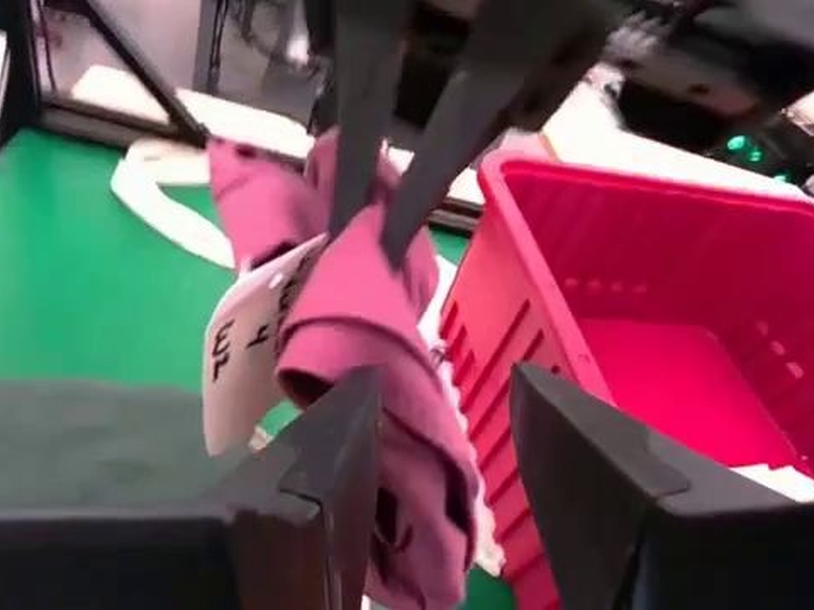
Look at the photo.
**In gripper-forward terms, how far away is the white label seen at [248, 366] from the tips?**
about 3.3 cm

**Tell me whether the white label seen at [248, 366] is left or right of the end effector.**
left

